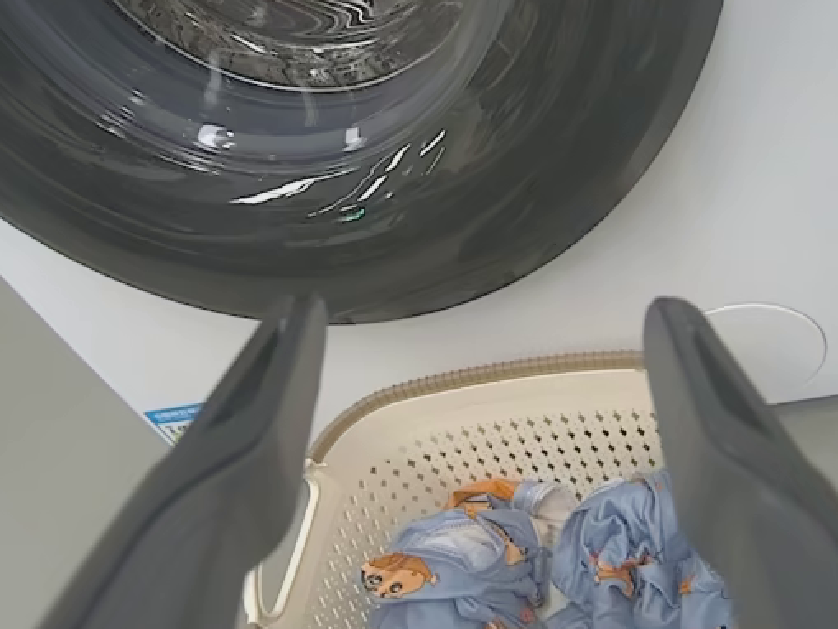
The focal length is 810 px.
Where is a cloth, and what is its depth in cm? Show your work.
Position in the image: (456, 582)
Edge pixels: (361, 575), (537, 622)
Size in pixels = √((537 − 361)² + (622 − 575)²) = 182 px
Actual size ≈ 11.9 cm
Distance = focal length × actual size / size in pixels = 810 × 11.9 / 182 = 53.0 cm
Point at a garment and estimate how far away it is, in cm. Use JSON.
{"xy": [639, 628], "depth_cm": 46.2}
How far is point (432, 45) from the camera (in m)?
0.461
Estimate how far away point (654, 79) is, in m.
0.371
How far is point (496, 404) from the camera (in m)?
0.570
